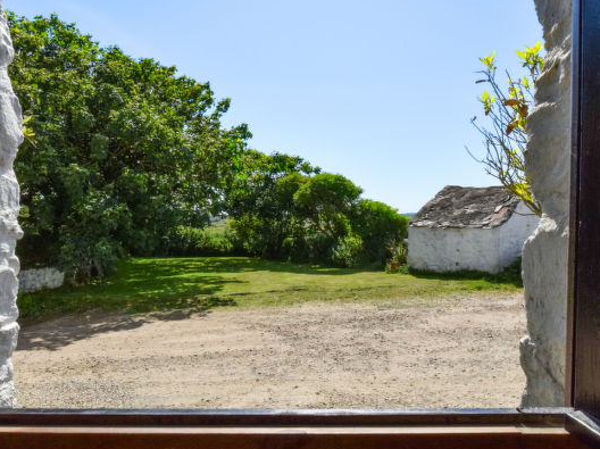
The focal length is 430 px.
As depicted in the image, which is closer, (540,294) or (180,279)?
(540,294)

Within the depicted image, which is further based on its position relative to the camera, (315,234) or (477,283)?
(315,234)

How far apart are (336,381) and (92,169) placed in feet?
22.9

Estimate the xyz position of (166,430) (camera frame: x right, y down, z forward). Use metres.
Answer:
(-0.29, 0.44, 0.89)

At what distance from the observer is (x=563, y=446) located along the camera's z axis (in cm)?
91

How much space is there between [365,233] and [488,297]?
688 cm

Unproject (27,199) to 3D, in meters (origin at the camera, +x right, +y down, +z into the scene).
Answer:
(-5.69, -0.52, 8.54)

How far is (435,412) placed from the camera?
3.10 ft

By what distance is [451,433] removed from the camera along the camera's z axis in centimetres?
90

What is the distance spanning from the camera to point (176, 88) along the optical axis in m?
13.9

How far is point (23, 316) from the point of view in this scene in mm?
7605

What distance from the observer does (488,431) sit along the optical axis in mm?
909

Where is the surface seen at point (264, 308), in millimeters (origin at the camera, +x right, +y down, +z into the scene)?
(-718, 1642, 8294)

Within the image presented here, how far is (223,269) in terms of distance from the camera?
15220 millimetres

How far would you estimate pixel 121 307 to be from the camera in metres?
8.35

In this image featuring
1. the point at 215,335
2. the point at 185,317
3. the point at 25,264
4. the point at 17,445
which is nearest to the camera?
the point at 17,445

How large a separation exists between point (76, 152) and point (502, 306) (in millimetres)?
9305

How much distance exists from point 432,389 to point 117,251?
718 cm

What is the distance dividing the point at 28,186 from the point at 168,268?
7483 millimetres

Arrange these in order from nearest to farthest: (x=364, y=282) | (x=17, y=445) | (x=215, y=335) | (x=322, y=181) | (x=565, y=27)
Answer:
1. (x=17, y=445)
2. (x=565, y=27)
3. (x=215, y=335)
4. (x=364, y=282)
5. (x=322, y=181)

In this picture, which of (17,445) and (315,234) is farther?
(315,234)

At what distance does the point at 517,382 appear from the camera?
4503mm

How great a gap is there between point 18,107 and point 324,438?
5.83ft
